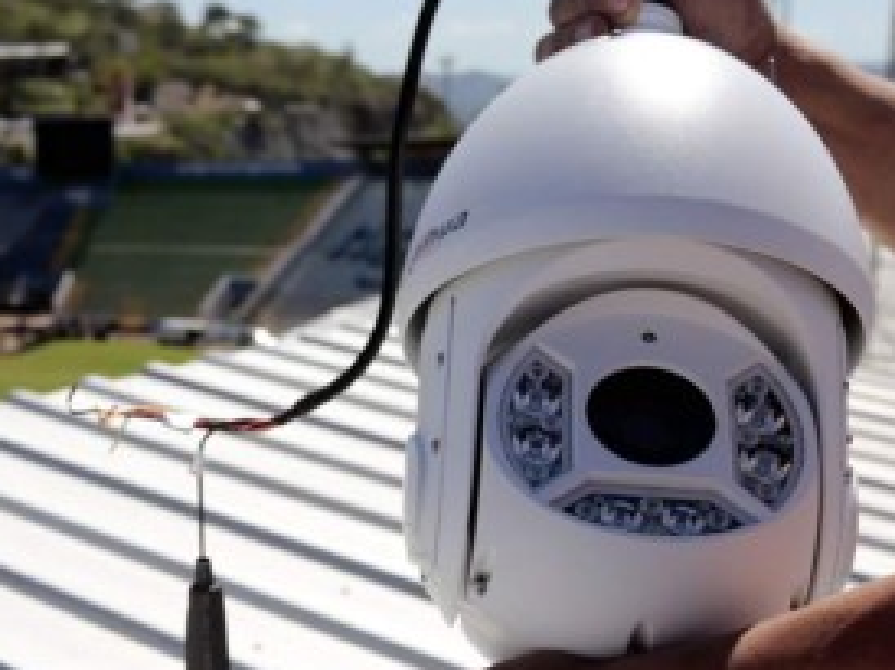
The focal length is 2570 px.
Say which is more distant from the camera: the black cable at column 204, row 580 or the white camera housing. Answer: The black cable
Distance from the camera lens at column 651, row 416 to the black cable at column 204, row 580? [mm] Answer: Approx. 375 millimetres
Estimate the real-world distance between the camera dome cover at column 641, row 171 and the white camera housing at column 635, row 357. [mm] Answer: Approx. 85 millimetres
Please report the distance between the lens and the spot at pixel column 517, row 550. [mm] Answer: Approx. 1165 millimetres
